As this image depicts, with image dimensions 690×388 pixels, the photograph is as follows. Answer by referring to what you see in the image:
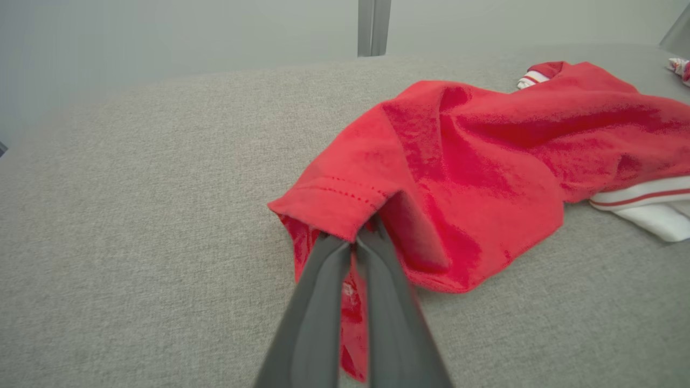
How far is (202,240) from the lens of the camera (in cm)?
17.8

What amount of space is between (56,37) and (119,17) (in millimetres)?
146

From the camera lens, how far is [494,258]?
0.153 m

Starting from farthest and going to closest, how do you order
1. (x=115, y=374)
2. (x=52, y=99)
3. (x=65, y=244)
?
(x=52, y=99) > (x=65, y=244) > (x=115, y=374)

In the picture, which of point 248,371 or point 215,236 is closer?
point 248,371

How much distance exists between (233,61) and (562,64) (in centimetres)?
63.1

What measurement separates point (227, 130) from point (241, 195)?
88mm

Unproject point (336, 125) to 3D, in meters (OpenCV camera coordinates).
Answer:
(-0.007, -0.058, 0.253)

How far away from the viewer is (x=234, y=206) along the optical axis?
7.64 inches

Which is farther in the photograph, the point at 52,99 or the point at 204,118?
the point at 52,99

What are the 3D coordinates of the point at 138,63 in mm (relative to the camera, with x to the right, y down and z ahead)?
(-466, -277, 580)

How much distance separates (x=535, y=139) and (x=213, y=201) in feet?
0.792

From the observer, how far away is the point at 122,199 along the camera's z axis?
203 millimetres

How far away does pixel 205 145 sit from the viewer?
0.239 m

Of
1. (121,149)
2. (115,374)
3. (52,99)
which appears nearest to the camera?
(115,374)

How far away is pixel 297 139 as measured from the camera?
0.240 meters

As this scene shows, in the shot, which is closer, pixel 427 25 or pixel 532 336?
pixel 532 336

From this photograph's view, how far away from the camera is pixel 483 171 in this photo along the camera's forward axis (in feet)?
0.580

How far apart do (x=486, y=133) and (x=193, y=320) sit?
0.734ft

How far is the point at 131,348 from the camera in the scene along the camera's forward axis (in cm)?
13.8

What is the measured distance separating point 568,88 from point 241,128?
303 millimetres

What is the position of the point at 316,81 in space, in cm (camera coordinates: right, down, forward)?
(-3.3, -12.7, 31.9)

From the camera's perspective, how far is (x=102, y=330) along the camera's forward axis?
0.471 ft
